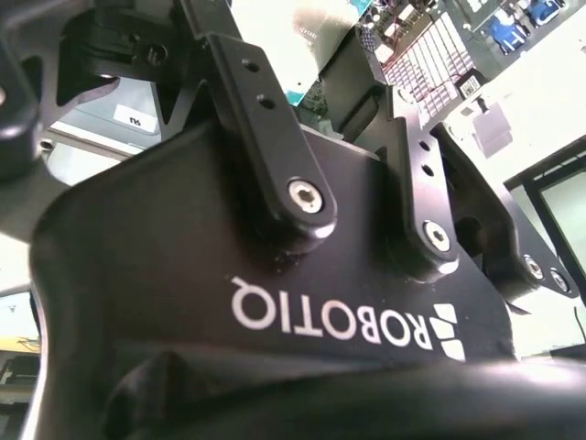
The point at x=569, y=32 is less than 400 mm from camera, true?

Yep.

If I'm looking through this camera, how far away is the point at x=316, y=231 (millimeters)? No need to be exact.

About 70 mm.

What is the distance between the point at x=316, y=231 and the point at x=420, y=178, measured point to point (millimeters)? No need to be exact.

About 44 mm.

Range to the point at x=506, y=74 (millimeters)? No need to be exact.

About 221 mm.

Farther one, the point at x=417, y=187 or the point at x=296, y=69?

The point at x=296, y=69.

